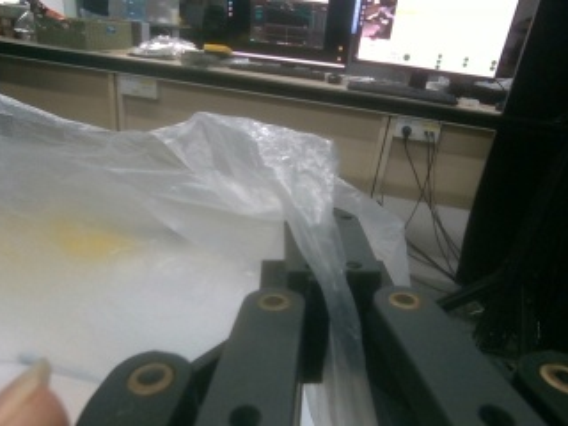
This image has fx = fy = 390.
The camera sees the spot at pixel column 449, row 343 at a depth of 0.06 meters.
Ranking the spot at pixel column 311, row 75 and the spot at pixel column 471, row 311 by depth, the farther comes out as the spot at pixel column 311, row 75.
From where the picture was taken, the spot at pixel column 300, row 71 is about 1.80 meters away.
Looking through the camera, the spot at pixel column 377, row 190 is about 1.74 meters away.
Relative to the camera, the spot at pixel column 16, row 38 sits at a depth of 1.74 meters.
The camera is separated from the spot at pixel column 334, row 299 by 0.08 meters.
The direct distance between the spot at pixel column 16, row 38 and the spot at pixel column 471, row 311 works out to 2.26 meters.
